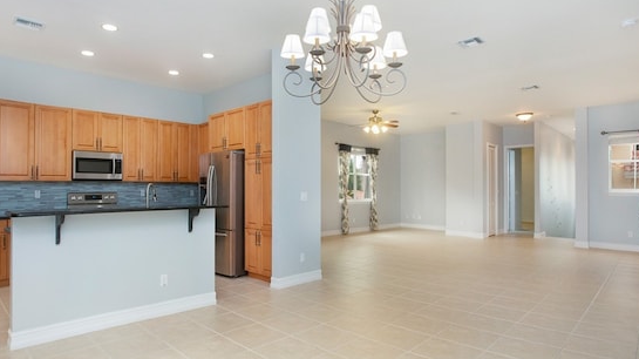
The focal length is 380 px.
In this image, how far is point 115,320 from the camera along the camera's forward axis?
334 centimetres

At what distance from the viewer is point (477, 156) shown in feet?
31.8

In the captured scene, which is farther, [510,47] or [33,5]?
[510,47]

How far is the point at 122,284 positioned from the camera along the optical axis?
3.43 metres

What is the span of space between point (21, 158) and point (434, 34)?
5475 millimetres

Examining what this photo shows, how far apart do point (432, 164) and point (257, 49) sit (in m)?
7.93

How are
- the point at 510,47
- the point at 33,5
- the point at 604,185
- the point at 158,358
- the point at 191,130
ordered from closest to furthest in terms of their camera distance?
the point at 158,358 → the point at 33,5 → the point at 510,47 → the point at 191,130 → the point at 604,185

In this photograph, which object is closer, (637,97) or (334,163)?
(637,97)

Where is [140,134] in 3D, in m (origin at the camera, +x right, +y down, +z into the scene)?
(-2.92, -0.73, 6.02)

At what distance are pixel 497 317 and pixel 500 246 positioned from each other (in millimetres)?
4992

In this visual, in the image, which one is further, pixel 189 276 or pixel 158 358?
pixel 189 276

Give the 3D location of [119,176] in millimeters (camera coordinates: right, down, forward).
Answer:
(-3099, -43, 5701)

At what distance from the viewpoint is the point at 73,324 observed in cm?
312

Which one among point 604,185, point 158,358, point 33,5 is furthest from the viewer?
point 604,185

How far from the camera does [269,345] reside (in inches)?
118

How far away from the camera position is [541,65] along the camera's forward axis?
547cm

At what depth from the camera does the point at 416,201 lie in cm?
1173

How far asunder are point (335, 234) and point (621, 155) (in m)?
6.25

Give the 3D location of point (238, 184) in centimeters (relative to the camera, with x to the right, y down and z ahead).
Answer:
(-114, 8, 524)

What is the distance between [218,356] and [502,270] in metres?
4.74

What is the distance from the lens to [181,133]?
6526mm

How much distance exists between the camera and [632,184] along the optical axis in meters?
7.94

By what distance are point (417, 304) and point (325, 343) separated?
58.8 inches
